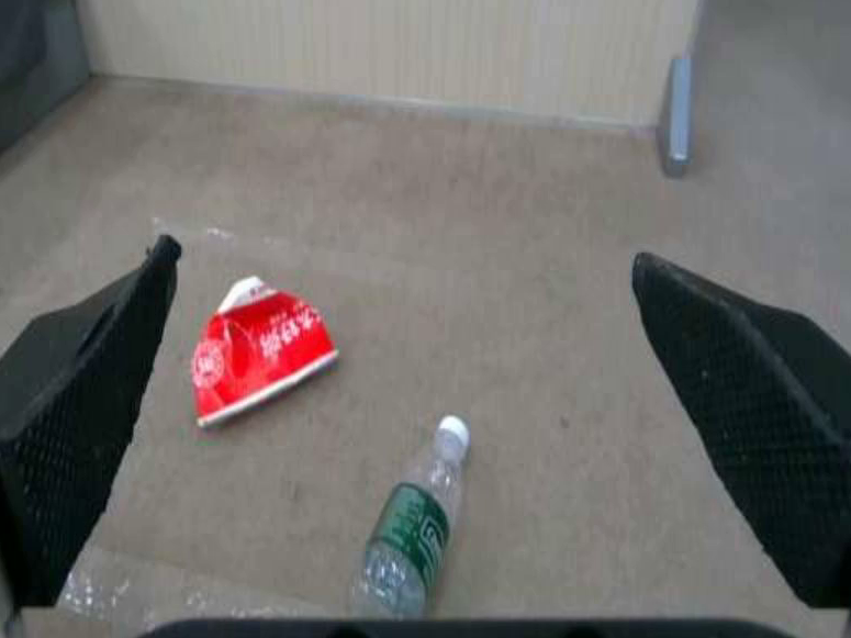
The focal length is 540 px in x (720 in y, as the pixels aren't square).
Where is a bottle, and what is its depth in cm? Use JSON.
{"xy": [392, 584], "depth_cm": 40.9}
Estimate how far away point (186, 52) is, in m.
1.156
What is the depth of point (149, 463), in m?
0.550
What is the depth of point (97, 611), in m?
0.455
